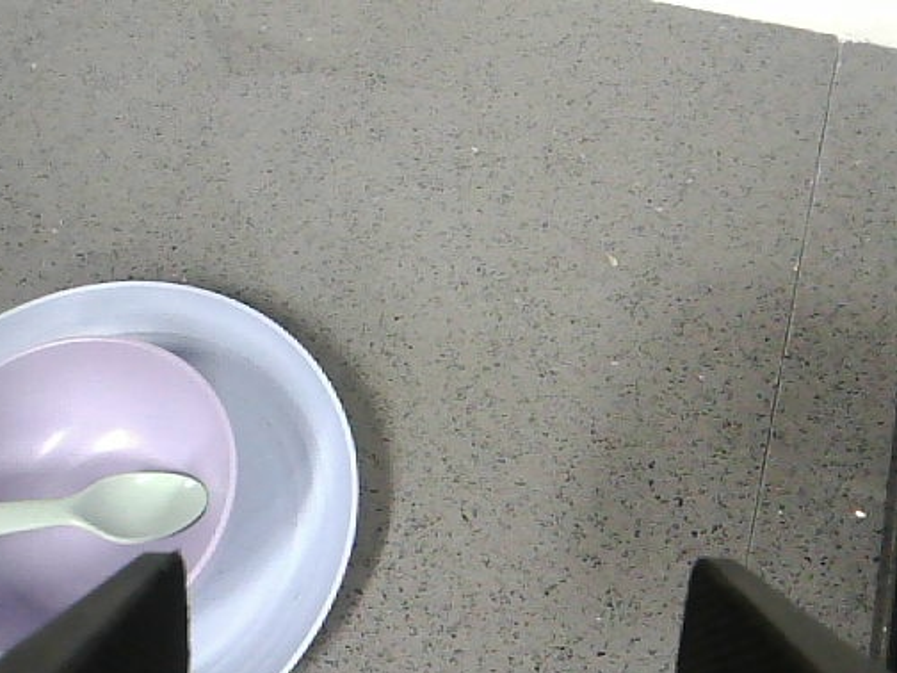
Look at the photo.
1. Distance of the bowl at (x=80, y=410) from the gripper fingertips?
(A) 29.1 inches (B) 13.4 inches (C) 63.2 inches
(B) 13.4 inches
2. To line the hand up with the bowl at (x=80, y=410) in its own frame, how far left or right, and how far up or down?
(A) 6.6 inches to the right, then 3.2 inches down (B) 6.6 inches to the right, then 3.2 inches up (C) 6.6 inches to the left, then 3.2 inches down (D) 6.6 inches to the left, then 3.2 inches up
(C) 6.6 inches to the left, then 3.2 inches down
